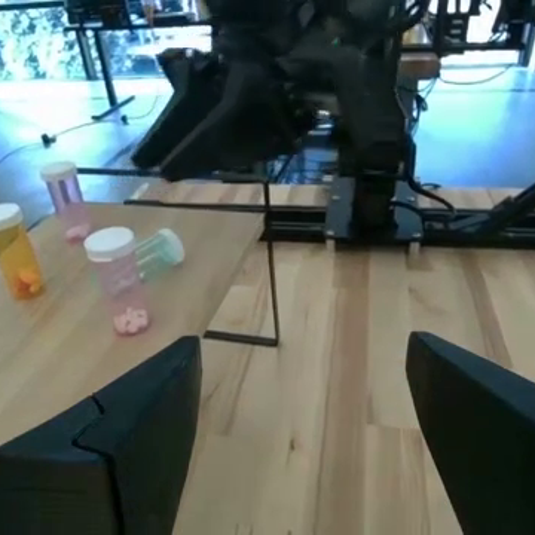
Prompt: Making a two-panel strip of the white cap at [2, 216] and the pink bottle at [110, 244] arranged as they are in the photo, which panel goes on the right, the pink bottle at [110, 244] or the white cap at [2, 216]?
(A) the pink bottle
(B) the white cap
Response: A

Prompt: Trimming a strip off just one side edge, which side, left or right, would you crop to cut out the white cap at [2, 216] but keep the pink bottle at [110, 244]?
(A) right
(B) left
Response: B

